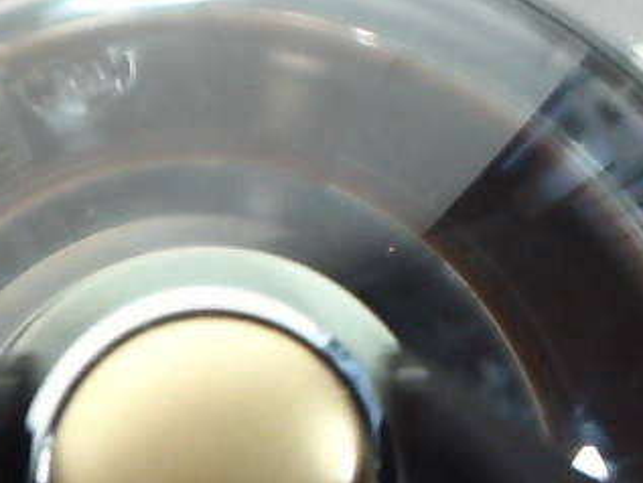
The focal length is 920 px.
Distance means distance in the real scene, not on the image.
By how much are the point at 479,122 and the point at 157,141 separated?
68mm

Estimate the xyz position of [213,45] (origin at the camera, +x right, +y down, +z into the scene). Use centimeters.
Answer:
(-2.2, -4.0, 18.4)

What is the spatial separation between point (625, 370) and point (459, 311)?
0.035 metres

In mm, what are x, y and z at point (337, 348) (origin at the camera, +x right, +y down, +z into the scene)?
(2, 13, 112)

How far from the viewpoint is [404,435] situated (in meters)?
0.124

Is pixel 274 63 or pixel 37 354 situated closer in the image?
pixel 37 354

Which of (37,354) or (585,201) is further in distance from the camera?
(585,201)

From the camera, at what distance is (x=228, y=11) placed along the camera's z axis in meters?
0.183

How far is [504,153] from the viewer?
0.199m

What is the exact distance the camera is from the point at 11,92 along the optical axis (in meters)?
0.177

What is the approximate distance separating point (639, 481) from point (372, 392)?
0.358 feet

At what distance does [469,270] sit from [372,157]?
0.114 ft

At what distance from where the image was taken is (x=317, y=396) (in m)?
0.109

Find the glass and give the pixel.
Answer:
(157,51)

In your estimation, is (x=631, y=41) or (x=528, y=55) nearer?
(x=528, y=55)

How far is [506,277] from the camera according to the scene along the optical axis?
0.208 meters

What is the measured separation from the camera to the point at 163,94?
0.186m

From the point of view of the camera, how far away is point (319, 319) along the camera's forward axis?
13.7cm
